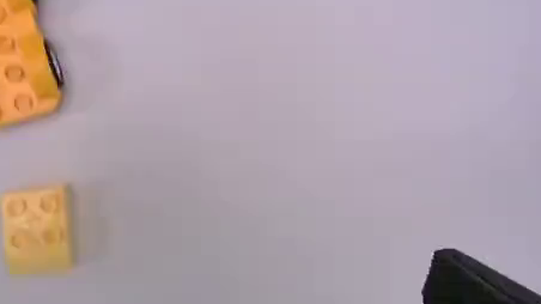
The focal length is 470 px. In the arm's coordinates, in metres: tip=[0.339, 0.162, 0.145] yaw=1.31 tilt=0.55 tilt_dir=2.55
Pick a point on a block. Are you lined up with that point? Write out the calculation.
Block: pixel (37, 230)
Where the gripper would land: (147, 188)
Gap right in the picture ≈ -0.056 m
Gap up in the picture ≈ -0.017 m
Picture right, in the arm's axes = (cos(yaw), sin(yaw)) = (cos(1.31), sin(1.31)) = (0.258, 0.966)
Picture up, in the arm's axes = (-sin(yaw), cos(yaw)) = (-0.966, 0.258)
Move = gap right * picture right + gap up * picture up = -0.056 * (0.258, 0.966) + (-0.017) * (-0.966, 0.258) = (0.002, -0.058) m
New position = tip + move = (0.339, 0.162) + (0.002, -0.058) = (0.341, 0.104) m
Length of the move = sqrt(0.002^2 + (-0.058)^2) = 0.058 m
Lined up (within 0.02 m)? 0.058 >= 0.02, so no
